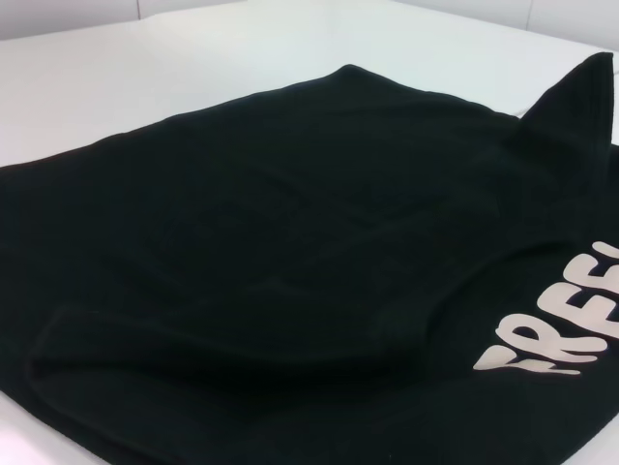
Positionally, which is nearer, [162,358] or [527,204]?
[162,358]

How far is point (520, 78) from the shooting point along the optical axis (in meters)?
0.68

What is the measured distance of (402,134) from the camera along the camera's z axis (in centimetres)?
53.1

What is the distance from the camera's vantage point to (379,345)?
0.29m

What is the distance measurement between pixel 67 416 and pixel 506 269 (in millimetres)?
251

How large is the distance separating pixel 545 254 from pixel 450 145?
16.8 cm

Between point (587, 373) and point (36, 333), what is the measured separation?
27.1 centimetres

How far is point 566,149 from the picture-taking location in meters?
0.46

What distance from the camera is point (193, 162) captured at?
47.1cm

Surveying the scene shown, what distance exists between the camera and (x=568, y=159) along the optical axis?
460 mm

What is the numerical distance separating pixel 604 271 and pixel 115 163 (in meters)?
0.35

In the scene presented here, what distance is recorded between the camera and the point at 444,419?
253mm

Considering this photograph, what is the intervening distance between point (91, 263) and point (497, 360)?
235 millimetres

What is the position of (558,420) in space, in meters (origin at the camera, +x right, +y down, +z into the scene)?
(0.110, 0.080, 0.256)

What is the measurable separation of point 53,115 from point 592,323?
1.562ft

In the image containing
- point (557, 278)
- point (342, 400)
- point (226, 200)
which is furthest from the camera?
point (226, 200)

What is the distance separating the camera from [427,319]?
31.2 cm

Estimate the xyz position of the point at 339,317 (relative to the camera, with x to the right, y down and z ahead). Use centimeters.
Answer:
(1.9, 4.3, 31.1)

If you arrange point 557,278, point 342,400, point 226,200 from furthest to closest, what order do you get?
point 226,200, point 557,278, point 342,400

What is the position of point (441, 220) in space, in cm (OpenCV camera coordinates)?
(9.5, -1.1, 40.5)

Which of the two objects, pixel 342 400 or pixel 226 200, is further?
pixel 226 200

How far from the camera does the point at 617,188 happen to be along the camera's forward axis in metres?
0.44

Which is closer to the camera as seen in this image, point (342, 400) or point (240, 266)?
point (342, 400)
